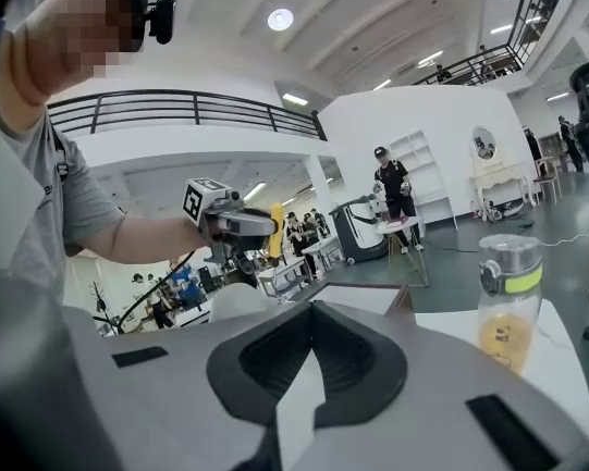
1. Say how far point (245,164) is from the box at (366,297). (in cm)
347.0 cm
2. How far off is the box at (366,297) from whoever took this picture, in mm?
258 mm
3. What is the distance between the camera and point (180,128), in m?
1.690 m
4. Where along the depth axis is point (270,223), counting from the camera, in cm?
24.9 cm
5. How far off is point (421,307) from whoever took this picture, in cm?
107.6 cm
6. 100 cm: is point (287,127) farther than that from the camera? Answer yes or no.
Yes
